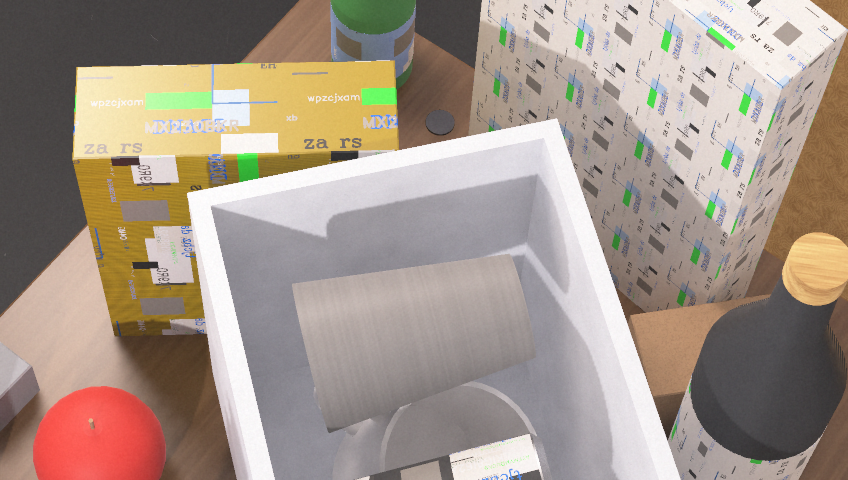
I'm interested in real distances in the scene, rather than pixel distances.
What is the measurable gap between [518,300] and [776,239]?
0.855 m

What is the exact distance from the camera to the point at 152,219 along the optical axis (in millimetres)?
1081

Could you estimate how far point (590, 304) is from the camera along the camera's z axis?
39.47 inches

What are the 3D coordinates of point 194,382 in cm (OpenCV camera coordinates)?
(-14.1, 8.8, 119.4)

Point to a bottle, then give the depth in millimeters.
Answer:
(767, 375), 967 millimeters

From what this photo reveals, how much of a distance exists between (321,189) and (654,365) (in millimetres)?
242

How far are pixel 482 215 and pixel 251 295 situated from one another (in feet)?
0.455

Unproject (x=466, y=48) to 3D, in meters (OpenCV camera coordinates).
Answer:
(0.054, -0.241, 2.445)

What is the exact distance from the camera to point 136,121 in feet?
3.390

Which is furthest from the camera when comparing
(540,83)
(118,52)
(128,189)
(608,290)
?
(118,52)

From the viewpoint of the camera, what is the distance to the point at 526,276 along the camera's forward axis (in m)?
1.150

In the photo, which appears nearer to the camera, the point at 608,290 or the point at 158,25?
the point at 608,290

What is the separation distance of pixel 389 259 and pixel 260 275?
0.075 metres

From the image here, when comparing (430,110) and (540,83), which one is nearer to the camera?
(540,83)

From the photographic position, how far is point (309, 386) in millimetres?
1192

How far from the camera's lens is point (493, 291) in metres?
0.974

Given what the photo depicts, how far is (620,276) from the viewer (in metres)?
1.220

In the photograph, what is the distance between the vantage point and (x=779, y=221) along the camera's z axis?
1.757m
